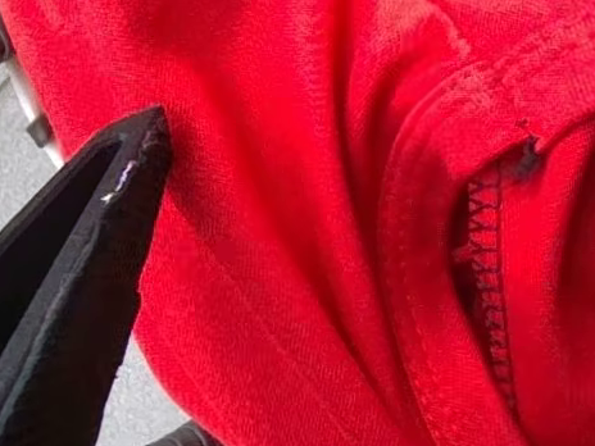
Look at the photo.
Operator: Any idea how far the spot at pixel x=255, y=351 is from the spot at pixel x=68, y=115, in millimeters? Return JSON.
Robot: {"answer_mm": 48}
Operator: Tell me the distance between the camera and the spot at pixel x=255, y=351. (Unit: millimeters) Return JSON.
Robot: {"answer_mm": 128}
Operator: I want to know how far the spot at pixel x=298, y=173 is from the camera. (Unit: millimeters) Return JSON.
Robot: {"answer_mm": 132}
Operator: Estimate the distance that separates the spot at pixel x=384, y=98 and the spot at pixel x=366, y=16. (Unit: millimeters) Return JSON.
Robot: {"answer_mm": 14}
Operator: What distance separates the spot at pixel x=222, y=326 from the spot at pixel x=298, y=173, in millimeters? Return JSON.
Robot: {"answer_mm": 26}
Operator: At what distance from the camera does the spot at pixel x=366, y=16 appear, in millimeters? Return JSON.
Robot: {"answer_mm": 131}
